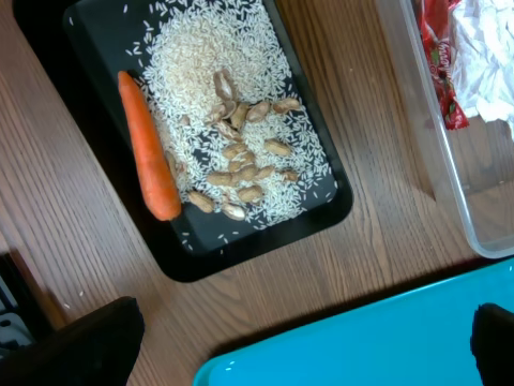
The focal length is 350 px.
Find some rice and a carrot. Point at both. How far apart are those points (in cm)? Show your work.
Rice: pixel (215, 36), depth ≈ 29.6 cm
Carrot: pixel (159, 187), depth ≈ 30.8 cm
Gap in the image plane ≈ 13.9 cm
Depth gap = 30.8 - 29.6 = 1.2 cm
Straight-line distance = √(gap in the image plane² + depth gap²) = √(13.9² + 1.2²) = 14.0 cm
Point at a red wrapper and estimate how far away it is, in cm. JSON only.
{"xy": [437, 52], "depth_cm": 27.1}
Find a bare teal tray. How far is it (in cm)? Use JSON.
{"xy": [394, 342], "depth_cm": 38.4}
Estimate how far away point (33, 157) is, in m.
0.324
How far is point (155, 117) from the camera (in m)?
0.310
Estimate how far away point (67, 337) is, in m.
0.069
